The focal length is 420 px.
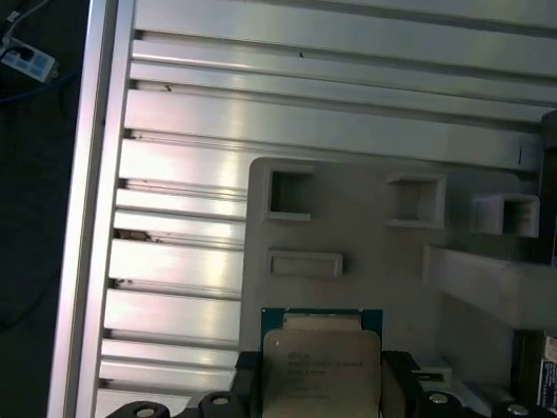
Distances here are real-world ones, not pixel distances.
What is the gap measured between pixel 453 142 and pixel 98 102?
284mm

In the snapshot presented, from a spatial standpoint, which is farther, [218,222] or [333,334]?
[218,222]

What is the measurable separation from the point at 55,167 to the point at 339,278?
3.492 feet

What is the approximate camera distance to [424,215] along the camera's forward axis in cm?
30.7

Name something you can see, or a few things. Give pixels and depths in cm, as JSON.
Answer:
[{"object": "grey holder block", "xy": [381, 256], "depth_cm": 32.3}, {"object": "cpu", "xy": [320, 377], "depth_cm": 14.9}]

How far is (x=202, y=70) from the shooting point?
334 millimetres

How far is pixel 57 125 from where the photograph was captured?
1.148 metres

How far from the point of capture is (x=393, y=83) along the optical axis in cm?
33.1

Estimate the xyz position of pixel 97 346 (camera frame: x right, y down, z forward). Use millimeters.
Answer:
(-142, 108, 331)

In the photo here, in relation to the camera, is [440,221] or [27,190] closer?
[440,221]

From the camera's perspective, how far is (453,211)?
1.059 feet

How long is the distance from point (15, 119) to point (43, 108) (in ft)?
0.269

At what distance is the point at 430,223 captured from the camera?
0.284 metres

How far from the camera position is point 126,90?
336 millimetres

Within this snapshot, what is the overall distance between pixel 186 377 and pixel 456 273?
22.0 centimetres

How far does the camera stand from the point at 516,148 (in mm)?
328

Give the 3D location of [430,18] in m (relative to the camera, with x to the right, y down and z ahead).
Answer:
(0.124, -0.155, 0.332)

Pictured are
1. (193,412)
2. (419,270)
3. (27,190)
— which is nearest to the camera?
(193,412)
